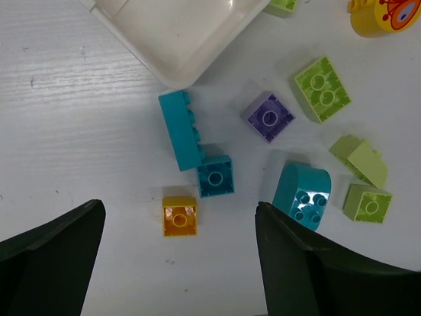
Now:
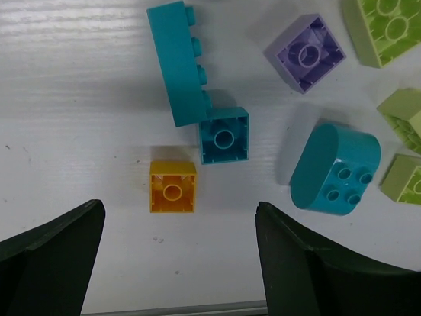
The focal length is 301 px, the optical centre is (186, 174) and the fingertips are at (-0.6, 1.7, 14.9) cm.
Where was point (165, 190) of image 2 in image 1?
[174, 219]
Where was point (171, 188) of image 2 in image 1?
[178, 217]
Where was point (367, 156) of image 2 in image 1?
[320, 185]
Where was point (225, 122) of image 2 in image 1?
[216, 166]
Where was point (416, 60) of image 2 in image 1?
[351, 116]
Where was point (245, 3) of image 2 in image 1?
[224, 86]
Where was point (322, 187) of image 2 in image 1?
[291, 210]
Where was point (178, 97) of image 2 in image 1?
[181, 150]
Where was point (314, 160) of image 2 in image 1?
[285, 191]
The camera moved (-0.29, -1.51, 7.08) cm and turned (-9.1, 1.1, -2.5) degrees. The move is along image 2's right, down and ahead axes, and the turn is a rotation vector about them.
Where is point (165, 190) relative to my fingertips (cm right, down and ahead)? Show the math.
In image 1: (174, 219)
Lens distortion: small
Corrected for the turn = (174, 219) rotated by (9.1, -1.1, 2.5) degrees = (167, 170)
Disparity in y = 170 − 190 = -20 px
Pixels from centre = 170 − 174 = -4 px
Depth = (focal length × move down − pixels from centre × move ahead) ÷ disparity = (301 × (-1.51) − (-4) × 7.08) ÷ (-20) = (-454.51 − (-28.32)) ÷ (-20) = -426.19 ÷ (-20) = 21.3 cm
Right of the camera = (x − centre x) × depth ÷ focal length = (165 − 186) × 21.3 ÷ 301 = -1.5 cm
Down from the camera = (y − centre y) × depth ÷ focal length = (190 − 174) × 21.3 ÷ 301 = 1.1 cm
Offset = (right, down, depth) − fingertips = (-1.5, 1.1, 21.3) − (-0.6, 1.7, 14.9) = (-0.9, -0.6, 6.4) cm
Would closing now pinch that exact spot? no
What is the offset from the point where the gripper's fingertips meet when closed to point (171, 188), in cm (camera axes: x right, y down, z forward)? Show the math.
In image 1: (178, 217)
Lens distortion: small
Corrected for the turn = (178, 217) rotated by (9.1, -1.1, 2.5) degrees = (171, 168)
Disparity in y = 168 − 188 = -20 px
Pixels from centre = 168 − 174 = -6 px
Depth = (focal length × move down − pixels from centre × move ahead) ÷ disparity = (301 × (-1.51) − (-6) × 7.08) ÷ (-20) = (-454.51 − (-42.48)) ÷ (-20) = -412.03 ÷ (-20) = 20.6 cm
Right of the camera = (x − centre x) × depth ÷ focal length = (171 − 186) × 20.6 ÷ 301 = -1.0 cm
Down from the camera = (y − centre y) × depth ÷ focal length = (188 − 174) × 20.6 ÷ 301 = 1.0 cm
Offset = (right, down, depth) − fingertips = (-1.0, 1.0, 20.6) − (-0.6, 1.7, 14.9) = (-0.4, -0.7, 5.7) cm
Would closing now pinch that exact spot? no
